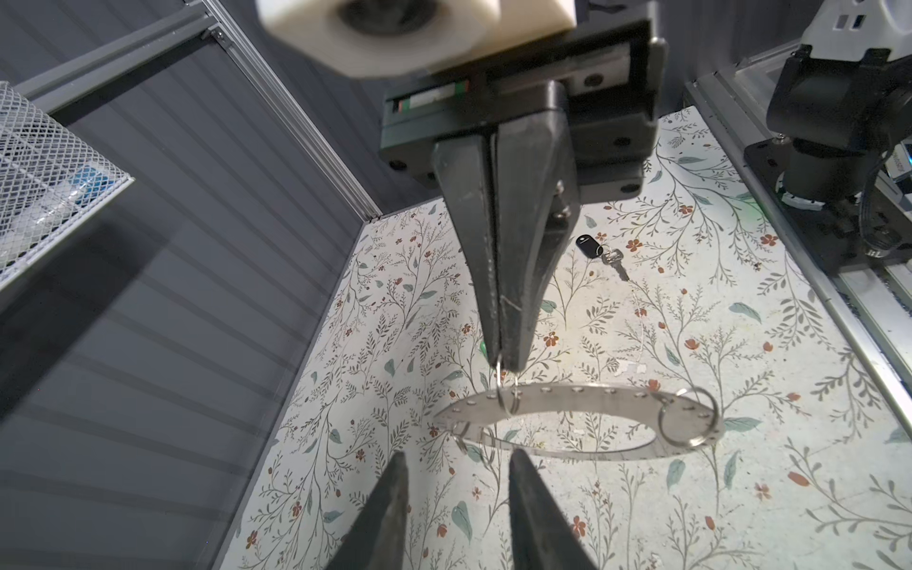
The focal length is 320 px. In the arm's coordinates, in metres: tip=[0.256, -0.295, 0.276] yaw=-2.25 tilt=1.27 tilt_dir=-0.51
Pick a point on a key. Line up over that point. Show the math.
Key: at (612, 258)
Spot straight below the gripper: (608, 557)
Error right in the image ≈ 0.099 m
Error up in the image ≈ 0.288 m
Image right, in the arm's axes = (cos(yaw), sin(yaw)) = (cos(-2.25), sin(-2.25)) = (-0.628, -0.778)
Image up, in the arm's axes = (-sin(yaw), cos(yaw)) = (0.778, -0.628)
Move = error right × image right + error up × image up = 0.099 × (-0.628, -0.778) + 0.288 × (0.778, -0.628) = (0.162, -0.258) m
Goal = tip + move = (0.256, -0.295) + (0.162, -0.258) = (0.418, -0.553) m
Length of the move = √(0.162² + (-0.258)²) = 0.305 m
Lined up before the move (within 0.02 m)? 0.305 ≥ 0.02, so no
